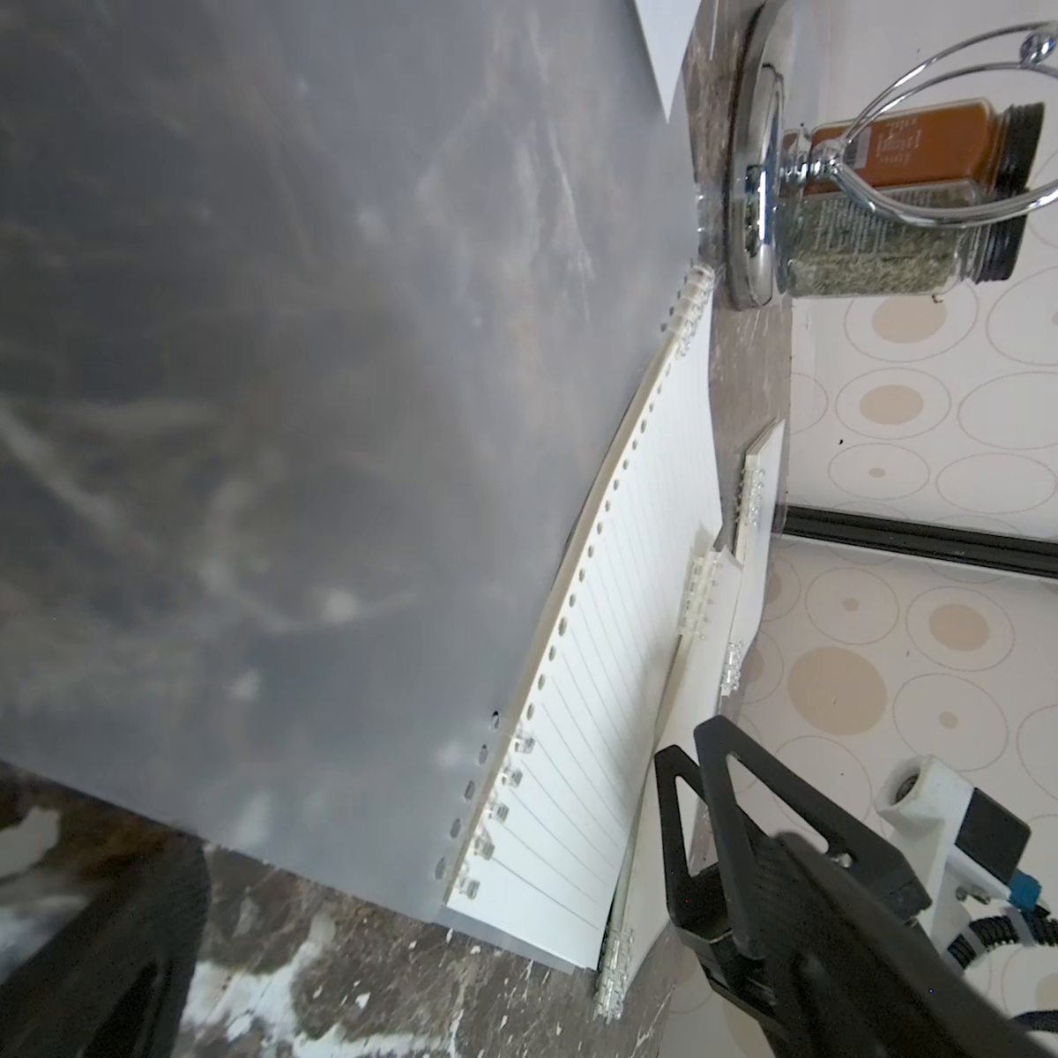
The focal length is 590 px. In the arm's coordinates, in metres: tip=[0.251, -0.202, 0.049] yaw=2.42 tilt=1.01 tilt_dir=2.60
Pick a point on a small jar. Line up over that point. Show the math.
Small jar: at (853, 255)
Where the gripper would land: (304, 771)
Offset right in the image ≈ 0.351 m
Offset up in the image ≈ 0.110 m
Image right, in the arm's axes = (cos(yaw), sin(yaw)) = (cos(2.42), sin(2.42)) = (-0.751, 0.661)
Image up, in the arm's axes = (-sin(yaw), cos(yaw)) = (-0.661, -0.751)
Move = offset right × image right + offset up × image up = 0.351 × (-0.751, 0.661) + 0.110 × (-0.661, -0.751) = (-0.336, 0.149) m
Target = tip + move = (0.251, -0.202) + (-0.336, 0.149) = (-0.085, -0.053) m
Distance to move = √((-0.336)² + 0.149²) = 0.368 m
Already lined up (within 0.02 m)? 0.368 ≥ 0.02, so no
